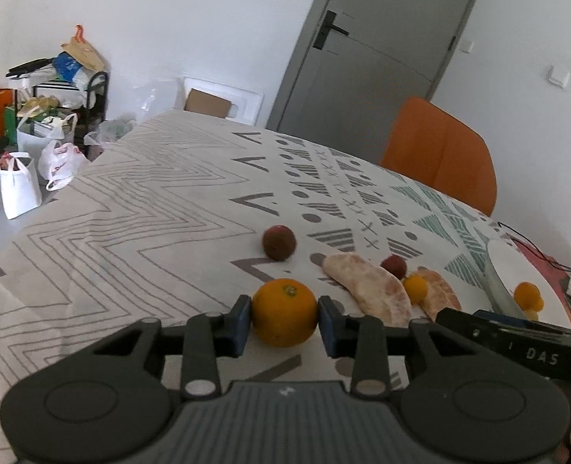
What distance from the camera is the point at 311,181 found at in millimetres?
344

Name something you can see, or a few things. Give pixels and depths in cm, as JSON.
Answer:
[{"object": "counter", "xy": [140, 223], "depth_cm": 19.5}]

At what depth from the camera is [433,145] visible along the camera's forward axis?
739 millimetres

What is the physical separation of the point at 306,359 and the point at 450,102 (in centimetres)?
171.4

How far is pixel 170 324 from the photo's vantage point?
146mm

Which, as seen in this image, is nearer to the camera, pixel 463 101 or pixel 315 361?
pixel 315 361

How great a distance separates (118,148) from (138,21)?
1.496 metres

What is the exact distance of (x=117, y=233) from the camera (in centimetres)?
17.9

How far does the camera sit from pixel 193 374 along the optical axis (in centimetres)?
6.5

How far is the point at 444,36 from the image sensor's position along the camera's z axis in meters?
1.264

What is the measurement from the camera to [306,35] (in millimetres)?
1287

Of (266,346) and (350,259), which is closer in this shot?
(266,346)

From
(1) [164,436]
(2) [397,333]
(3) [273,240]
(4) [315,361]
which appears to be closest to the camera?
(1) [164,436]

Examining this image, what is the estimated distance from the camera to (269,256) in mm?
215

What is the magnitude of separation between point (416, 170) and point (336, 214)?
0.558m

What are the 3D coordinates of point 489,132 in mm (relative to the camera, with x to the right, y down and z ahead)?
(964, -476, 1073)

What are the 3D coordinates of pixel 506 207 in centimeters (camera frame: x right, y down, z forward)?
(91.9, -10.5, 95.2)

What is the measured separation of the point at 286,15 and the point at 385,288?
154.8cm
